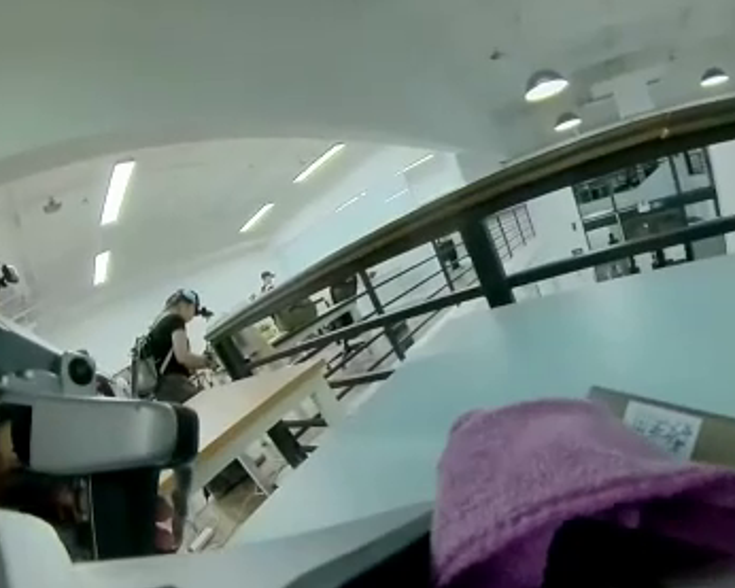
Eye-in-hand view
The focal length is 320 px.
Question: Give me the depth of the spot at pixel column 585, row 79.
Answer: 170.5 inches

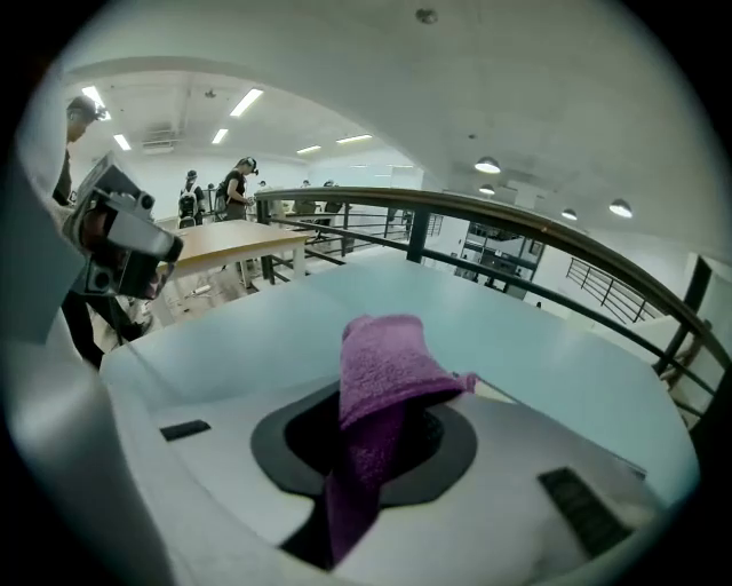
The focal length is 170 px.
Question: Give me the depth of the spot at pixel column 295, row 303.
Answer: 11.9 inches

